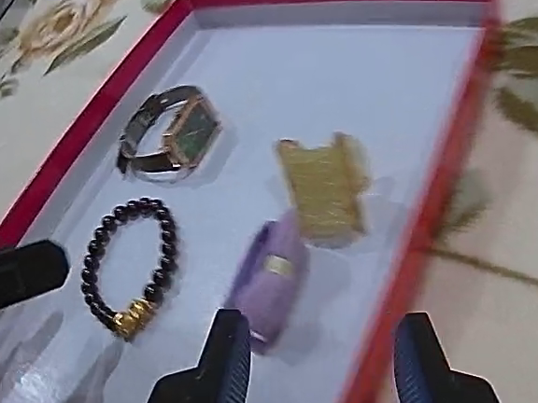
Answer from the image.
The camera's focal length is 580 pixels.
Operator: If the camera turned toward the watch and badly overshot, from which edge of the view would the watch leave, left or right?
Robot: Right.
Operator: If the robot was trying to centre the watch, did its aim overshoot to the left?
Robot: No.
